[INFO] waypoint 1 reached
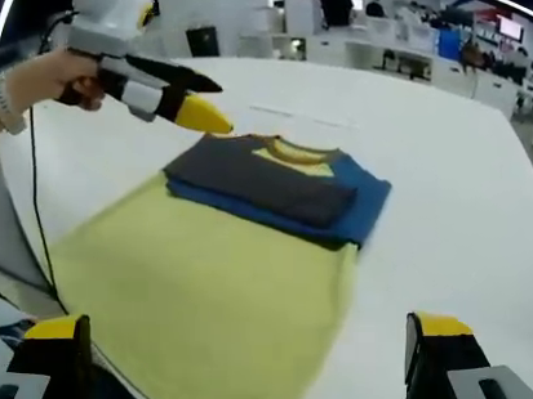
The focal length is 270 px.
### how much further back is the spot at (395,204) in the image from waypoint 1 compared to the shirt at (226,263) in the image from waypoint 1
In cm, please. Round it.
6 centimeters

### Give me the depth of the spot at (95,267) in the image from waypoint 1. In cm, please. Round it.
29 centimeters

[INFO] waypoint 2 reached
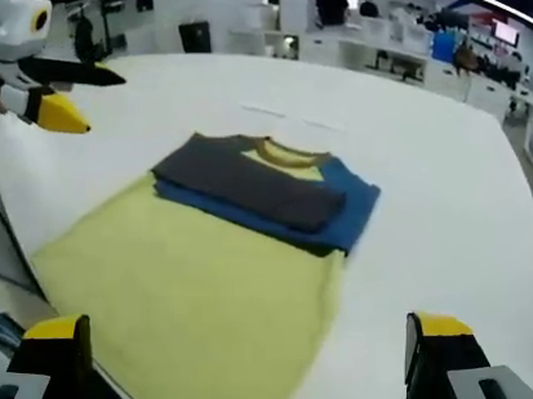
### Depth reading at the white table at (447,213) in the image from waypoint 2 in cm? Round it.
36 centimeters

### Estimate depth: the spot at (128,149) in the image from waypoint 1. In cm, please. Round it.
53 centimeters

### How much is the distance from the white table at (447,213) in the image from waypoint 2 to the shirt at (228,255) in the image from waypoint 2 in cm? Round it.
33 centimeters

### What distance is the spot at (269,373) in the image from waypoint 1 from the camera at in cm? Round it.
20 centimeters

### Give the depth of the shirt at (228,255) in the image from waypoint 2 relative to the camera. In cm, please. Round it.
31 centimeters

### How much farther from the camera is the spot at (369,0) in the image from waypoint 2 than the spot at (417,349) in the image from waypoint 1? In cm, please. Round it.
436 centimeters

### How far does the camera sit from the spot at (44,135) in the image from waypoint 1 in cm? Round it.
70 centimeters

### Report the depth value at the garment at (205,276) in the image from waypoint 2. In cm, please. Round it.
28 centimeters

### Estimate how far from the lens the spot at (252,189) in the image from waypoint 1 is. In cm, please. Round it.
39 centimeters

